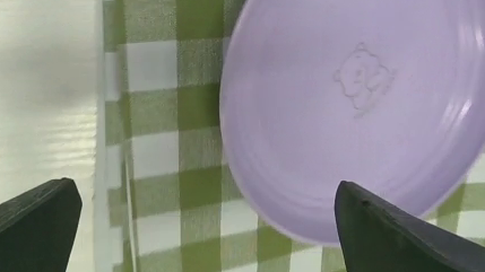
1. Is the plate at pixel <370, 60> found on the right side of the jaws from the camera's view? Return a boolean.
True
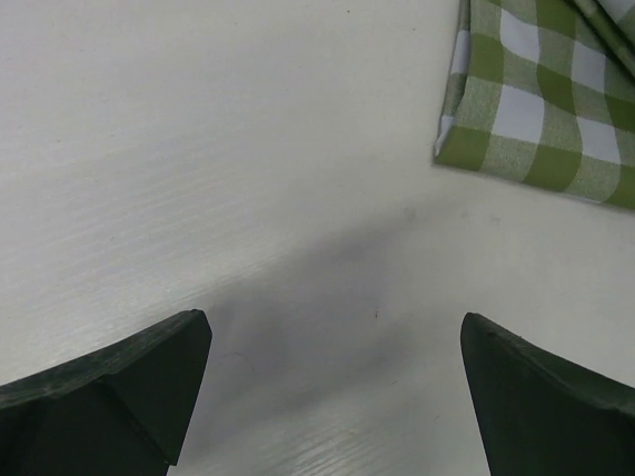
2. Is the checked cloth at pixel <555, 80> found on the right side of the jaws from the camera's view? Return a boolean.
True
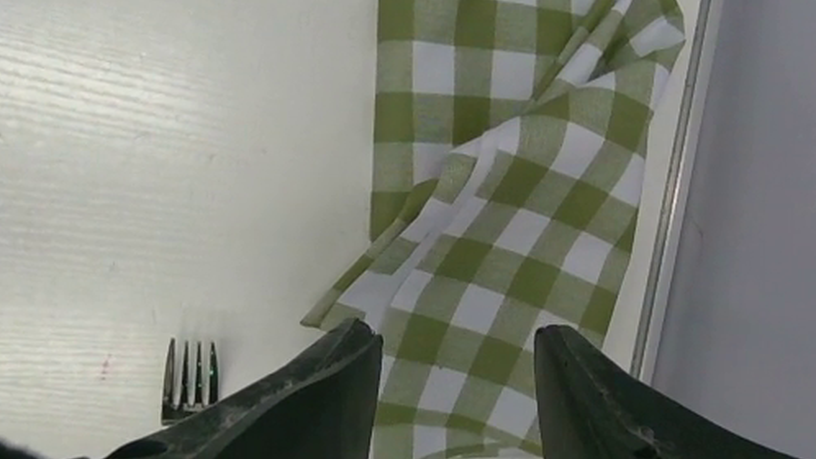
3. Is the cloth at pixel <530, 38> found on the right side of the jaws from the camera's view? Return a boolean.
True
